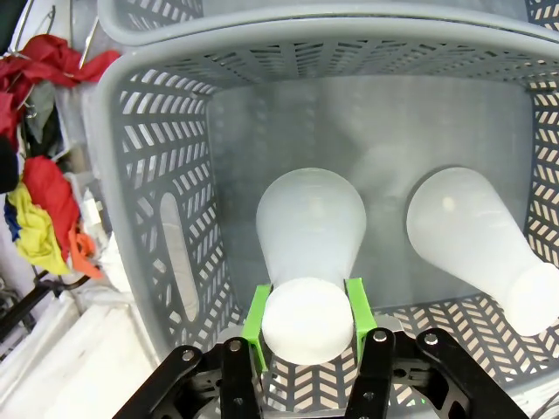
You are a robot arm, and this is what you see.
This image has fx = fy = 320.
Q1. Could you check which is nearer to the camera, the spot at (421, 42) or the spot at (170, 314)?
(A) the spot at (421, 42)
(B) the spot at (170, 314)
A1. A

Q2. How much distance separates the camera from the spot at (152, 39)?
(A) 10cm
(B) 5cm
(C) 22cm
A2. A

Q3. Estimate the camera's range to the spot at (360, 163).
(A) 52cm
(B) 77cm
(C) 24cm
(D) 35cm
A3. C

Q4. Estimate the real-world distance between the spot at (152, 39) and the spot at (170, 314).
(A) 35cm
(B) 22cm
(C) 14cm
A4. C

Q5. please estimate depth for the spot at (409, 145)
(A) 23cm
(B) 38cm
(C) 14cm
A5. A

